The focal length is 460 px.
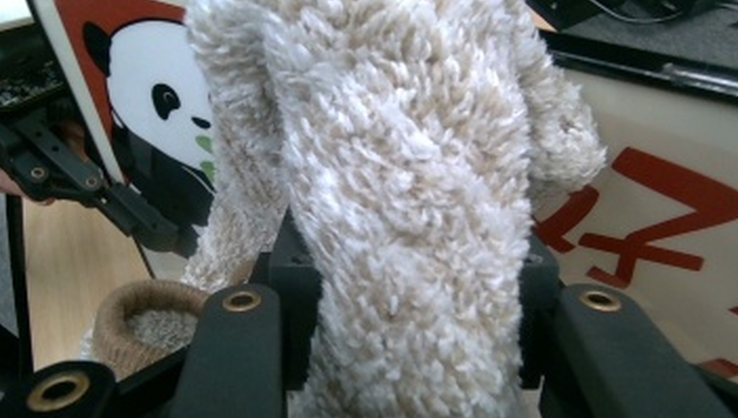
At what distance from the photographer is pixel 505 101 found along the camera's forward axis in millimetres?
73

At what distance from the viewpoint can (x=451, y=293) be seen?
71 millimetres

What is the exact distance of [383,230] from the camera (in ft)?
0.233

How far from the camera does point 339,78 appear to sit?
7.2 centimetres

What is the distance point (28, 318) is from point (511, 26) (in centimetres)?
49.3

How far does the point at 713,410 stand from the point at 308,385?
57 mm

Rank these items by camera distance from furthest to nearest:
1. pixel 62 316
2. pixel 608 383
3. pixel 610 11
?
pixel 610 11
pixel 62 316
pixel 608 383

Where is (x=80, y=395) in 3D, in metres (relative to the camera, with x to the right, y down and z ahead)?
(-0.036, 0.023, 0.055)

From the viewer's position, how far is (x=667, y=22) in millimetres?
1378

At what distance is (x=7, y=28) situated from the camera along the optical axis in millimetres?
189

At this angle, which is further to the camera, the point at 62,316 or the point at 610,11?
the point at 610,11

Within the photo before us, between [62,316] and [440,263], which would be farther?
[62,316]

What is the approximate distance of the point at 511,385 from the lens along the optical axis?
0.073m

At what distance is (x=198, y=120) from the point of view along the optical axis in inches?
6.54

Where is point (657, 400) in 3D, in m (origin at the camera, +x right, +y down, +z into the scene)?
(0.034, 0.022, 0.054)

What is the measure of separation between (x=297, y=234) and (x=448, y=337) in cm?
3.3

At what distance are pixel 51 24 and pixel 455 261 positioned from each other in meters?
0.185

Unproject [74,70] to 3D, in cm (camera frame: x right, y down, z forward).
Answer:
(-12.0, -5.7, 18.1)

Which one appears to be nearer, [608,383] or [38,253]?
[608,383]

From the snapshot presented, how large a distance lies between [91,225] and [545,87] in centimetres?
47.1

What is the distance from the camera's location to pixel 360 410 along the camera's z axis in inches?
2.82

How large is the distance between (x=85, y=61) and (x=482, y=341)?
0.183 meters

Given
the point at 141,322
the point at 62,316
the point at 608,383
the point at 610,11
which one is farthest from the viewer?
the point at 610,11
